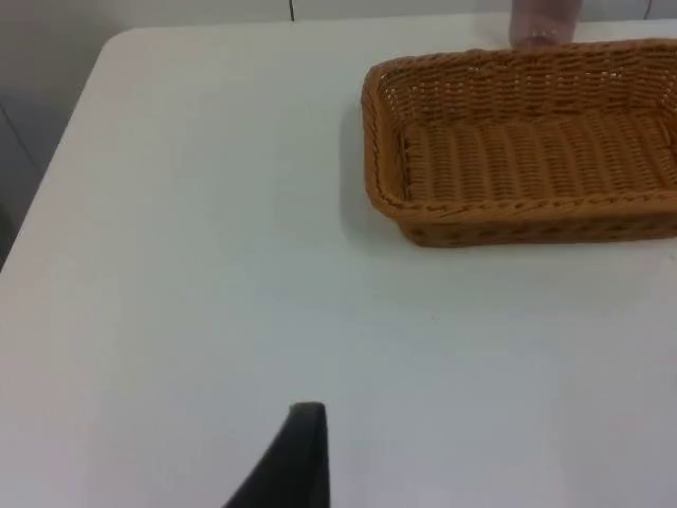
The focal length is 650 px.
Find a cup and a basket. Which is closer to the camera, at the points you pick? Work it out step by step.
Cup: pixel (545, 21), depth ≈ 65.6 cm
Basket: pixel (529, 159), depth ≈ 57.8 cm
Depths: 57.8 < 65.6
Closer: basket
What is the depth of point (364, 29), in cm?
75.7
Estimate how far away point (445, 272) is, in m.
0.507
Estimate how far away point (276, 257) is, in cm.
52.5
